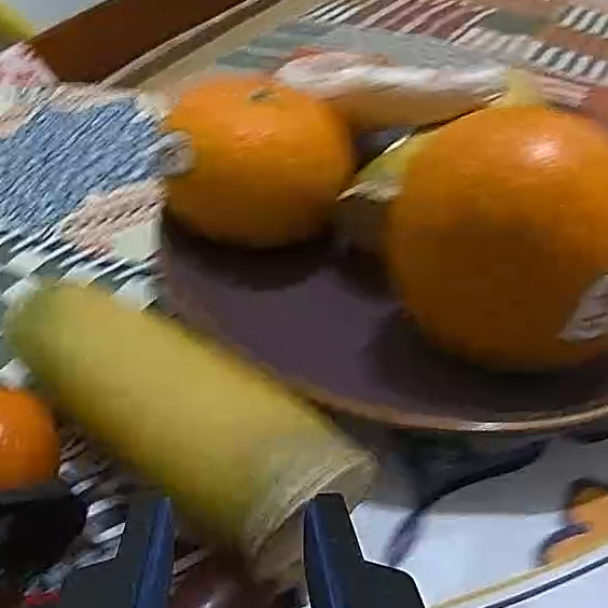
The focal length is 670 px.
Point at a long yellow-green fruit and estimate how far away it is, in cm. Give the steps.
Location: (187, 414)
Endpoints: (133, 469), (227, 352)
Size in the image = √((227 − 133)² + (469 − 352)²) = 150 px
Real size ≈ 3.4 cm
Depth = focal length × real size / size in the image = 670 × 3.4 / 150 = 15.2 cm
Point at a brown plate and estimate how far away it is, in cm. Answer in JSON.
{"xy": [313, 313], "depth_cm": 19.5}
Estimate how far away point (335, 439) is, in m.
0.133
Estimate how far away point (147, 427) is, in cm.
14.6
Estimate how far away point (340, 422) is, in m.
0.174
